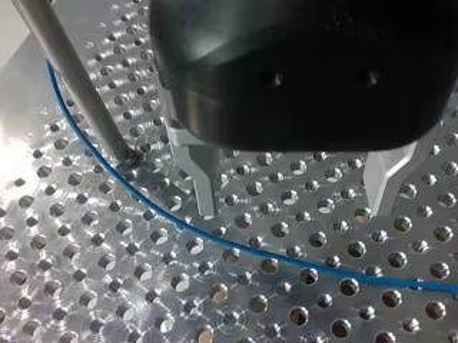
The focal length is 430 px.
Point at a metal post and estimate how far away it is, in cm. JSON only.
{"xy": [106, 132], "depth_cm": 22.4}
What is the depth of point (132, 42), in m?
0.301
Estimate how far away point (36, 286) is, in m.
0.218
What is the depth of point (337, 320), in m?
0.203
